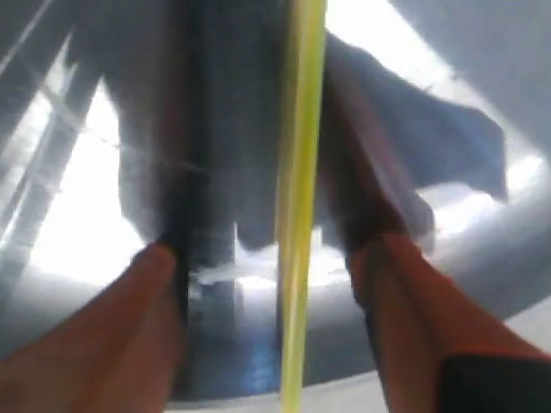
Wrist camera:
Input: Quick one: gripper-relative move to the stick @ (301, 167), all three components? Measure in cm.
Output: Right: 0.4 cm; up: 2.9 cm; back: 0.5 cm
